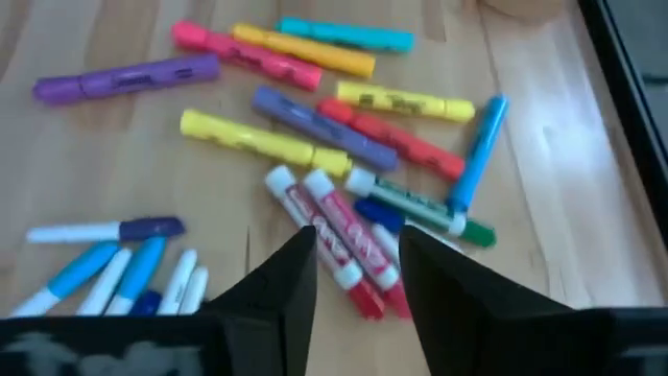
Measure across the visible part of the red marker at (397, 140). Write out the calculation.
Actual size ~ 12.4 cm
Edge pixels: (319, 102), (463, 172)
Size in the image = sqrt((463 - 319)**2 + (172 - 102)**2) = 160 px
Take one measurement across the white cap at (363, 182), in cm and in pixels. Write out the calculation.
Actual size ~ 1.9 cm
Edge pixels: (348, 175), (372, 187)
Size in the image = sqrt((372 - 348)**2 + (187 - 175)**2) = 27 px
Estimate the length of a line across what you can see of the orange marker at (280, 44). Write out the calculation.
Actual size ~ 11.7 cm
Edge pixels: (231, 32), (372, 67)
Size in the image = sqrt((372 - 231)**2 + (67 - 32)**2) = 145 px
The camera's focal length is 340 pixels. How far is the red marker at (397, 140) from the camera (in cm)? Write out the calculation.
Distance from the camera = focal length * actual size / size in the image = 340 * 12.4 / 160 = 26.4 cm
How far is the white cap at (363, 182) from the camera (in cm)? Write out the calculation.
Distance from the camera = focal length * actual size / size in the image = 340 * 1.9 / 27 = 23.9 cm
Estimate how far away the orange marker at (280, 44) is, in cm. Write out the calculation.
Distance from the camera = focal length * actual size / size in the image = 340 * 11.7 / 145 = 27.4 cm
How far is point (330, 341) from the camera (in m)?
0.217
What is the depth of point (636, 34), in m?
0.375
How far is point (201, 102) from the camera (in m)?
0.258
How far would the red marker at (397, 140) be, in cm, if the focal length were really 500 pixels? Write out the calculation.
Distance from the camera = focal length * actual size / size in the image = 500 * 12.4 / 160 = 38.8 cm
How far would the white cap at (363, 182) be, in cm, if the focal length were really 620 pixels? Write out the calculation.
Distance from the camera = focal length * actual size / size in the image = 620 * 1.9 / 27 = 43.6 cm
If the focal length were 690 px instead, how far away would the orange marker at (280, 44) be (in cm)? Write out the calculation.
Distance from the camera = focal length * actual size / size in the image = 690 * 11.7 / 145 = 55.7 cm
